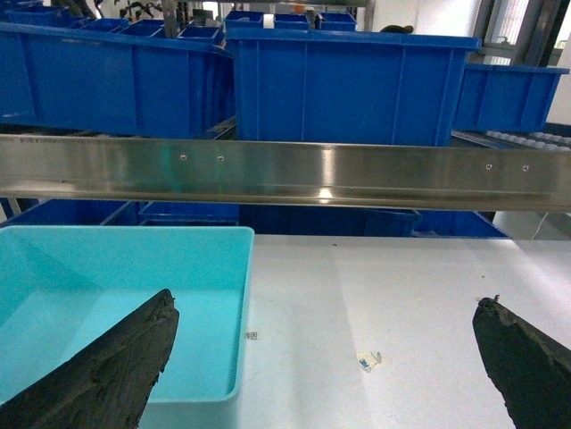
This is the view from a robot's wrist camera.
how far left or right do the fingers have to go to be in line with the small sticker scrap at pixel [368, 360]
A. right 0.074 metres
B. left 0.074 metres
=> A
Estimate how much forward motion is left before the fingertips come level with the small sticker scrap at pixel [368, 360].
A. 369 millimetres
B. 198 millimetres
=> B
